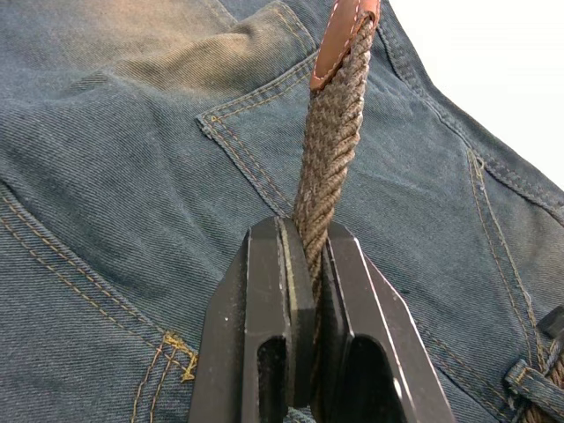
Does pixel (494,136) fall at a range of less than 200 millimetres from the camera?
No.
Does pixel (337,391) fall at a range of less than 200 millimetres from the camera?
Yes.
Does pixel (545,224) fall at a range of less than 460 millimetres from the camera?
Yes.
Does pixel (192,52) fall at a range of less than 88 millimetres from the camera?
No.
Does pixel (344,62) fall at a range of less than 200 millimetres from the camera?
Yes.
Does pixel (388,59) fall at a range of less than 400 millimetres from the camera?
Yes.
